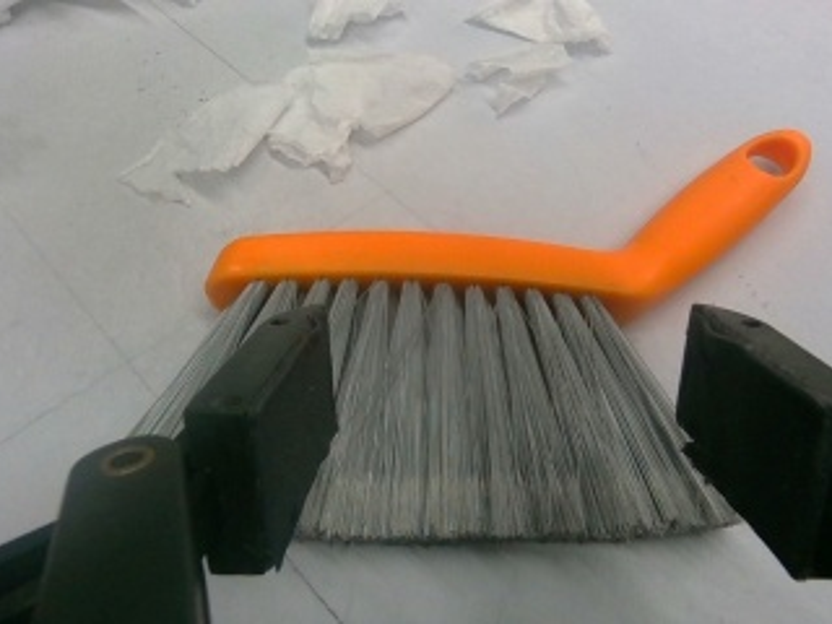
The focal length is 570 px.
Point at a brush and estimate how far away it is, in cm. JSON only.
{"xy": [508, 440], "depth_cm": 11.6}
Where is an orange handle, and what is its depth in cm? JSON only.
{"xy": [630, 274], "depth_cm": 15.9}
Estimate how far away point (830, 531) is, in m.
0.069
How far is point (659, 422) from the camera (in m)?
0.123
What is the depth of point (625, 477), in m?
0.118
